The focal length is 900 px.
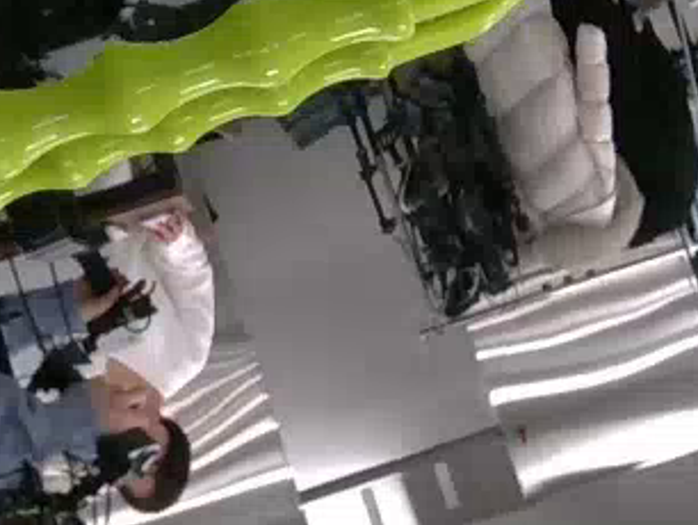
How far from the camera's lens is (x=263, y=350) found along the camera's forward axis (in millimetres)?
5096

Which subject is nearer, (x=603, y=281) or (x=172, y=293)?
(x=172, y=293)

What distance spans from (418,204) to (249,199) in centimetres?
183.8

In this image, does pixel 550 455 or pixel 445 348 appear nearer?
pixel 550 455

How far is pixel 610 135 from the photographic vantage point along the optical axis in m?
3.355

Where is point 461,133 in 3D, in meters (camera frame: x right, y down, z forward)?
(0.397, -0.464, 3.247)

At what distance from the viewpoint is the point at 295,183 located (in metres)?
4.958

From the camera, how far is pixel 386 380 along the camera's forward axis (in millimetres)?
5059

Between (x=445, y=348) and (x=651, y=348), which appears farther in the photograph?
(x=445, y=348)

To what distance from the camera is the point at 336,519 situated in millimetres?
3876

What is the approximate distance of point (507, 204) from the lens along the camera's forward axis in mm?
3443

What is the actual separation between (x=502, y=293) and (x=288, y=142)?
1886 mm

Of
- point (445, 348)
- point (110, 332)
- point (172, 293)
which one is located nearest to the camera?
point (110, 332)

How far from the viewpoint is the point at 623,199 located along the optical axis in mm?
3425

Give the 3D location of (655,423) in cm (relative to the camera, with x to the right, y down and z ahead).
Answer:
(129.3, 68.0, 401.2)

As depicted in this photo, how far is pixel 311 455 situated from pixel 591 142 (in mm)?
2598

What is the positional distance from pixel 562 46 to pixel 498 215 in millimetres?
660

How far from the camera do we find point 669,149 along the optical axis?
11.037 ft

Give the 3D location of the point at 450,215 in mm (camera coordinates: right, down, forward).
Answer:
(364, -175, 3340)

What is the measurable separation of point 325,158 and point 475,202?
1.782 meters

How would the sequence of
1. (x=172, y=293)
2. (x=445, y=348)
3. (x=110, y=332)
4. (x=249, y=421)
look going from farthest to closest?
(x=445, y=348) → (x=249, y=421) → (x=172, y=293) → (x=110, y=332)

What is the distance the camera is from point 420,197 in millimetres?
3336

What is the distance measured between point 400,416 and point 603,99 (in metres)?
2.375
